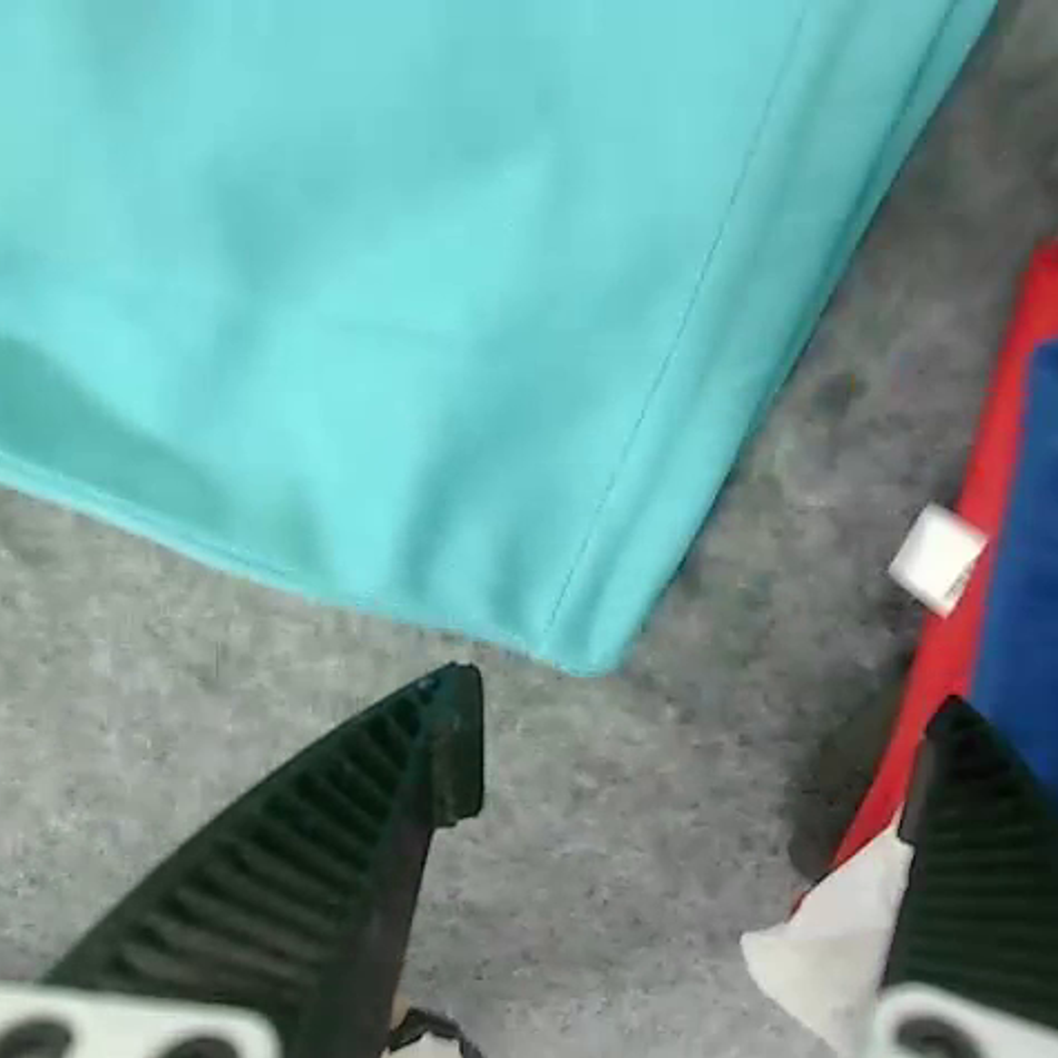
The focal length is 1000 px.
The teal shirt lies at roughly 17 cm from the camera.
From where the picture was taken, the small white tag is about 18 cm away.
